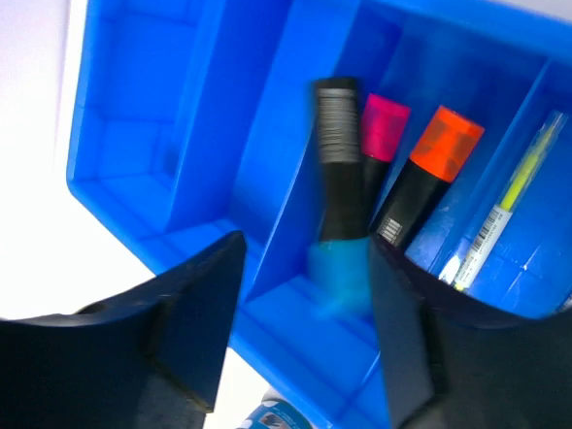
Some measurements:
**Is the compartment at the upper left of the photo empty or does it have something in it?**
The compartment at the upper left looks empty.

**Tool tip moves 30 millimetres along its heading. Still short of the pink-capped highlighter near [382, 130] afterwards?**
Yep

**How far left or right should I steer the arm to line up with the bright blue plastic divided tray near [126, 157], in mm?**
left: 150

**Depth reading at the bright blue plastic divided tray near [126, 157], in mm? Digits only.**
305

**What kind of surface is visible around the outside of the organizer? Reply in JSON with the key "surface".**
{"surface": "plain white surface"}

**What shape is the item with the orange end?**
Long and narrow, like a stick

**am I lined up on the blurred blue-capped black highlighter near [337, 177] to within 50 millimetres**
Yep

